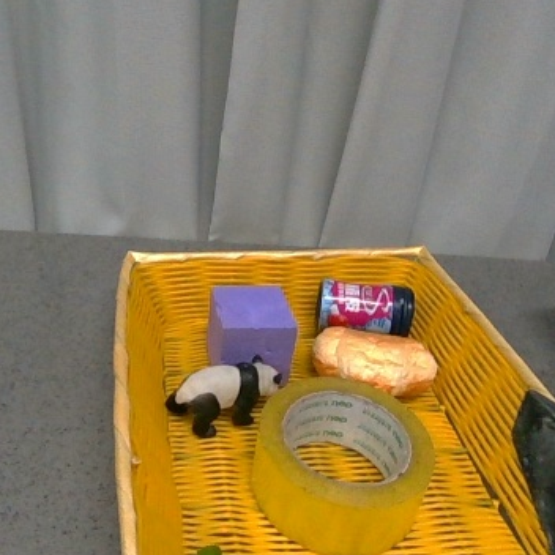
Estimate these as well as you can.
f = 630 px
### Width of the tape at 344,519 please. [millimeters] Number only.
104

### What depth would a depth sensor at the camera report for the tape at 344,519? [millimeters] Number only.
368

